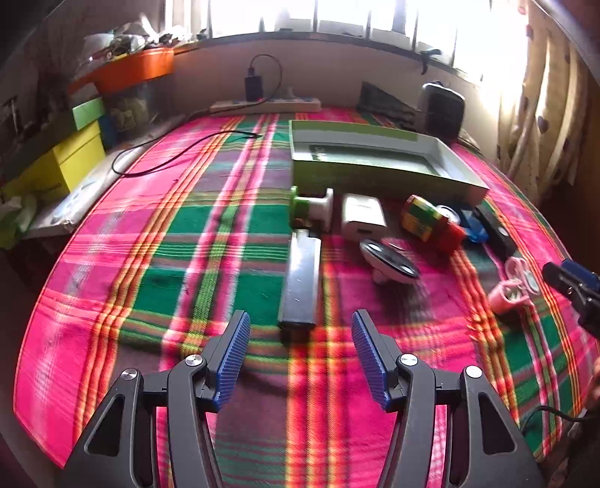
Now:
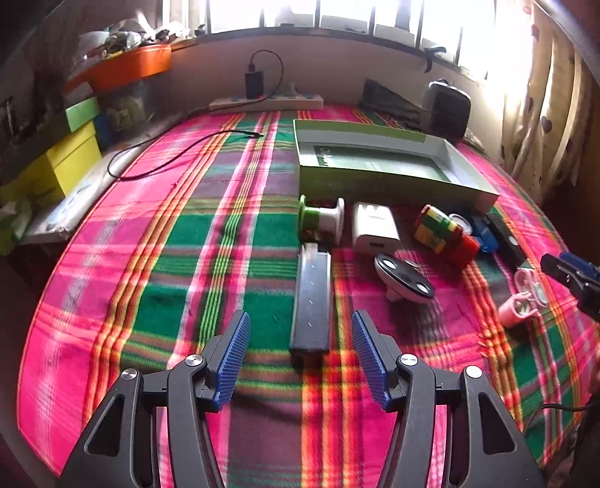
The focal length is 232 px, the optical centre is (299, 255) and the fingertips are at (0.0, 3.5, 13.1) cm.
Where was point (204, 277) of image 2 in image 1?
[201, 260]
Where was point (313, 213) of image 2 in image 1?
[304, 202]
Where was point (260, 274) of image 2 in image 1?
[254, 257]
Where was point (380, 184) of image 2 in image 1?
[372, 178]
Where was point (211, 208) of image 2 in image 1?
[210, 200]
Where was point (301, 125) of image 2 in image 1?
[298, 125]
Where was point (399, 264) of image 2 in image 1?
[386, 249]
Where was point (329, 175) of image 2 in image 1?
[321, 169]
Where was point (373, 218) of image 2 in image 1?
[361, 207]
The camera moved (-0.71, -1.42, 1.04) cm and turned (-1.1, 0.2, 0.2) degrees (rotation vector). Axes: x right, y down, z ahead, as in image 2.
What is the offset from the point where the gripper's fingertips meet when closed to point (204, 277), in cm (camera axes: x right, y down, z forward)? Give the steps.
Same point in image 1: (201, 260)
Lens distortion: small
Corrected for the turn = (201, 260) rotated by (1.1, -0.2, -0.2) degrees = (200, 256)
Shift in y = 256 − 277 = -21 px
Pixels from centre = 256 − 255 = 1 px
Depth = (focal length × move down − pixels from centre × move ahead) / shift = (232 × (-1.42) − 1 × 1.04) / (-21) = (-329.44 − 1.04) / (-21) = -330.48 / (-21) = 15.7 cm
Right of the camera ≈ -6.9 cm
Down from the camera ≈ 1.6 cm
From the fingertips = (right, down, depth) − fingertips = (-6.9, 1.6, 15.7) − (0.0, 3.5, 13.1) = (-6.9, -1.9, 2.6) cm
Is that point where the fingertips would close? no
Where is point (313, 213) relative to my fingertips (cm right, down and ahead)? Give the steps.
Same point in image 1: (304, 202)
Lens distortion: small
Corrected for the turn = (304, 202) rotated by (1.1, -0.2, -0.2) degrees = (303, 197)
Shift in y = 197 − 213 = -16 px
Pixels from centre = 197 − 255 = -58 px
Depth = (focal length × move down − pixels from centre × move ahead) / shift = (232 × (-1.42) − (-58) × 1.04) / (-16) = (-329.44 − (-60.32)) / (-16) = -269.12 / (-16) = 16.8 cm
Right of the camera = (x − centre x) × depth / focal length = (313 − 299) × 16.8 / 232 = 1.0 cm
Down from the camera = (y − centre y) × depth / focal length = (213 − 255) × 16.8 / 232 = -3.0 cm
From the fingertips = (right, down, depth) − fingertips = (1.0, -3.0, 16.8) − (0.0, 3.5, 13.1) = (1.0, -6.5, 3.7) cm
Is that point where the fingertips would close? no
